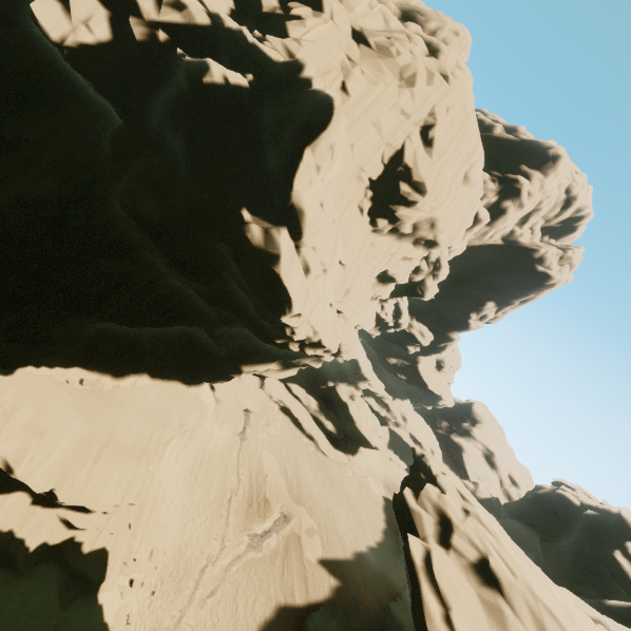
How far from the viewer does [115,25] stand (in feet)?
35.5

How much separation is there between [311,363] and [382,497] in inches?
878

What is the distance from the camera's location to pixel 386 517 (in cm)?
3764

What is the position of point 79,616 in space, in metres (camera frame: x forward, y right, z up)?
(16.33, -10.99, -14.07)

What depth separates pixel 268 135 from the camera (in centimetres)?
1022

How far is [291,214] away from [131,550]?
70.8 ft

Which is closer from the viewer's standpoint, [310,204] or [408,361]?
[310,204]

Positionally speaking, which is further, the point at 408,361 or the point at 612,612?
the point at 408,361

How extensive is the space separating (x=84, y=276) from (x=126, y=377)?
1334 centimetres

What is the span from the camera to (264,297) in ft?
32.8

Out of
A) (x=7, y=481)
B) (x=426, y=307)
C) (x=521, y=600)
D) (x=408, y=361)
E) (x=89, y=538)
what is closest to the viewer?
(x=521, y=600)

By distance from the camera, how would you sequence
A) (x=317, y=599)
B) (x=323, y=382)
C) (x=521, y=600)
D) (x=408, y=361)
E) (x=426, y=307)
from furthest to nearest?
(x=408, y=361) → (x=426, y=307) → (x=323, y=382) → (x=317, y=599) → (x=521, y=600)

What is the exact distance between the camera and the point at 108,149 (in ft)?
39.0

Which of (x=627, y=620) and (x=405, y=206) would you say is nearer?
(x=405, y=206)

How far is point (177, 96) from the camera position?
9.59 metres

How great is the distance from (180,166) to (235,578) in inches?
1021

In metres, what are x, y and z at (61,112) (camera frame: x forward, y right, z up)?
(12.47, -9.28, 7.46)

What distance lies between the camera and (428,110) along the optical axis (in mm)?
18969

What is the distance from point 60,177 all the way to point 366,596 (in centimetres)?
3387

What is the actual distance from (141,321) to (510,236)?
142ft

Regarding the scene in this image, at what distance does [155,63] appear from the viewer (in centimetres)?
1090

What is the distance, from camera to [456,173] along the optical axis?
22.4m

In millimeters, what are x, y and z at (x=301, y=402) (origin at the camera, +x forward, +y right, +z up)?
(44691, -1783, -11418)
